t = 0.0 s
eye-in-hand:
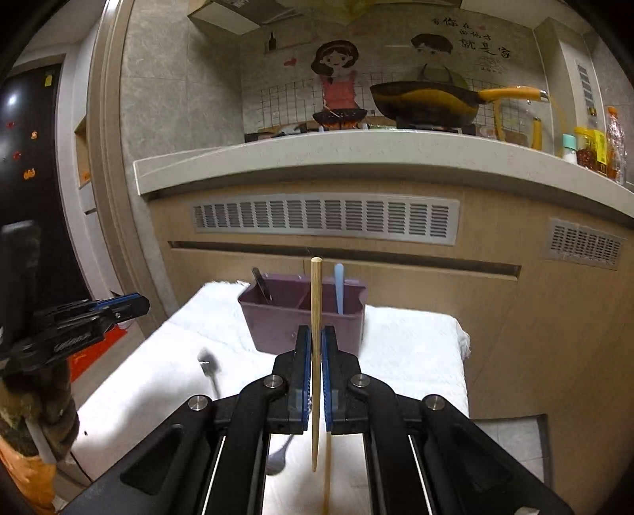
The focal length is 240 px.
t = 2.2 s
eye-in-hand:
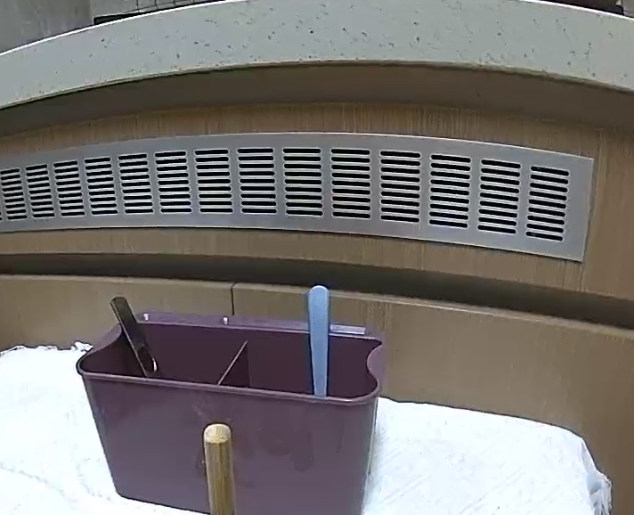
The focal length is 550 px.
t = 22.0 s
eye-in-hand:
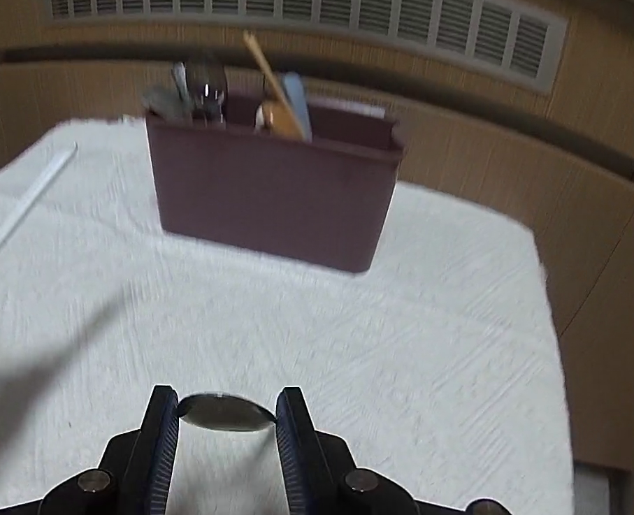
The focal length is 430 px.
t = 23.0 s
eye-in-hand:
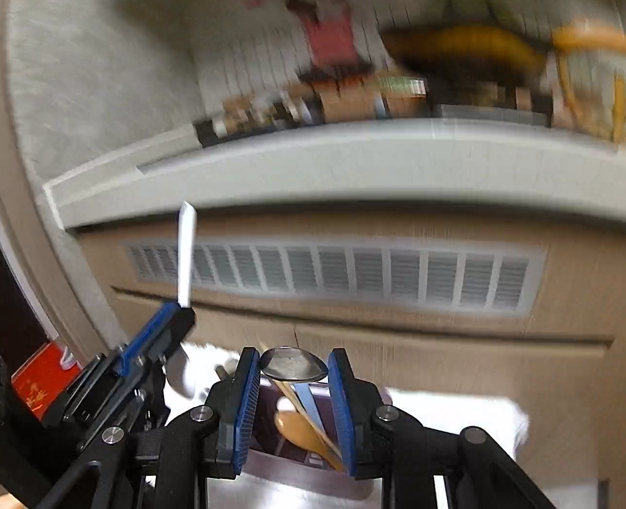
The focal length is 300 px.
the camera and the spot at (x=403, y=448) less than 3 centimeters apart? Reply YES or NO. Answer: NO
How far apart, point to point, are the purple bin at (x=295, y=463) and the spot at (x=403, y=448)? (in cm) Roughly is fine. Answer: 21 centimeters
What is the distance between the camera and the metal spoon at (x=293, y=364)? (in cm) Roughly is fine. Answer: 14 centimeters
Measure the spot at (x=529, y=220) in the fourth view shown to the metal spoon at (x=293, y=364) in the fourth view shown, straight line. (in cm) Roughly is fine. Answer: 24 centimeters
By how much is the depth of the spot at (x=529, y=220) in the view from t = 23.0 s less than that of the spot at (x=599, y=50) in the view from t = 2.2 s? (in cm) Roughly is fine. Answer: 11 centimeters
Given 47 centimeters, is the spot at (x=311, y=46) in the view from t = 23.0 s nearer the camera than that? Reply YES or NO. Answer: NO
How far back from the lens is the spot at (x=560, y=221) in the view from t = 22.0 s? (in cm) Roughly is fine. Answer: 43 centimeters
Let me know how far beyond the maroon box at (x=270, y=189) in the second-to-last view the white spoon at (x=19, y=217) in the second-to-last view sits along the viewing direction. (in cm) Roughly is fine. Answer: 5 centimeters
